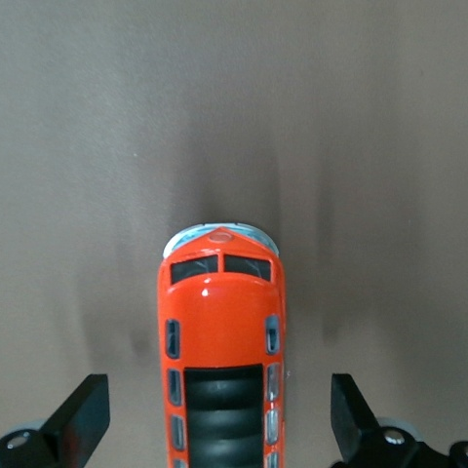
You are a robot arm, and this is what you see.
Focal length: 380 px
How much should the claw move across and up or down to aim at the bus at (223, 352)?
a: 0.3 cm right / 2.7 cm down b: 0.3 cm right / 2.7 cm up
b

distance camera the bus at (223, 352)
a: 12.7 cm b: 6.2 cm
a

